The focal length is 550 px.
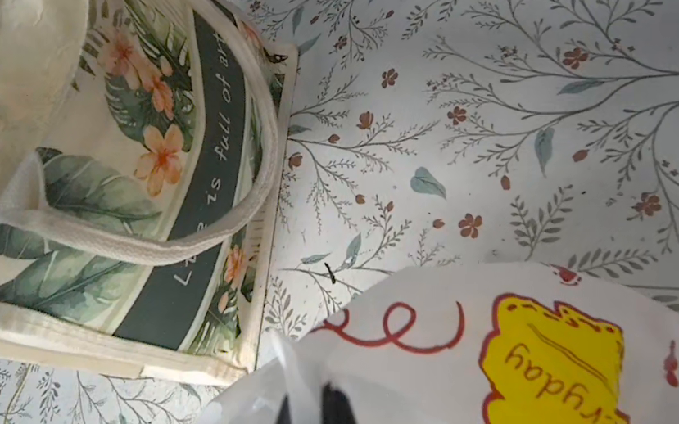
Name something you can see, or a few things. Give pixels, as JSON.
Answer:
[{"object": "tote", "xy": [37, 140]}]

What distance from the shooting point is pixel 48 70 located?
0.449 metres

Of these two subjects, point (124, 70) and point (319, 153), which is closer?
point (124, 70)

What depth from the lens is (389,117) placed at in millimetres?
452

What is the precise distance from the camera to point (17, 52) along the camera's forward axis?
1.403 feet

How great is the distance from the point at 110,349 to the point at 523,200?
276 mm

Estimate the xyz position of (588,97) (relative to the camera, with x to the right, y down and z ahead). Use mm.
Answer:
(167, -74, 371)

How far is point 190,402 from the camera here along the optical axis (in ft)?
1.574

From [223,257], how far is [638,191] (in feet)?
0.911

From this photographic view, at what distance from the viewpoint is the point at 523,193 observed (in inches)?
14.90

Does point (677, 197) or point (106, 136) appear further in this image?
point (677, 197)

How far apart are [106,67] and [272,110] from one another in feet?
0.435

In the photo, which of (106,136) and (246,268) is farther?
(246,268)

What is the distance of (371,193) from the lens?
0.443 metres

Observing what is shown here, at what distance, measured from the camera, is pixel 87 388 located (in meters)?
0.552

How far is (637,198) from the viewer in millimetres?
342

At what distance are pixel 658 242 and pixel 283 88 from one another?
12.87 inches

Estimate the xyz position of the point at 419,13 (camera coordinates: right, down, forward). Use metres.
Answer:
(0.069, -0.164, 0.463)
